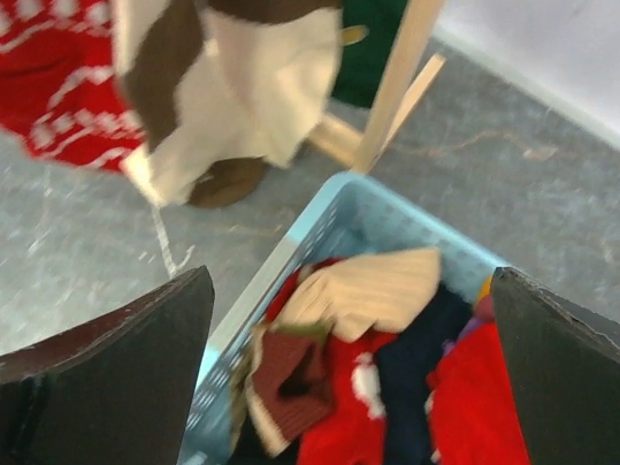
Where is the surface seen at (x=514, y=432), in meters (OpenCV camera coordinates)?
(0.119, 0.116, 0.281)

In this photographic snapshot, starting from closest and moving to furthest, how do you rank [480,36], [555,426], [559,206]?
[555,426] → [559,206] → [480,36]

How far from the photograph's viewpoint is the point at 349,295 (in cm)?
30.7

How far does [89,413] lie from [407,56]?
0.780 ft

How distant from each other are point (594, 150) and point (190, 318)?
0.461m

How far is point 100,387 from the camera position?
89mm

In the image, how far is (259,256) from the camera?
395mm

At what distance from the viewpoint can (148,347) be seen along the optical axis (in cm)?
10.8

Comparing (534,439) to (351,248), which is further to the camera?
(351,248)

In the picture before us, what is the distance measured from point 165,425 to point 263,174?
31.4cm

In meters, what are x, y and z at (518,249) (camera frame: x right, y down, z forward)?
(0.181, 0.015, 0.417)

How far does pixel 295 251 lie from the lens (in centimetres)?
31.4

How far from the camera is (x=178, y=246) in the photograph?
0.392 meters

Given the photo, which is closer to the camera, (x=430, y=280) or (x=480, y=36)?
(x=430, y=280)

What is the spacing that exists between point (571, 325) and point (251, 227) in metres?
0.324

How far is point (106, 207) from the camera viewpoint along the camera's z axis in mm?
398

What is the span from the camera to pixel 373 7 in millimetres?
244

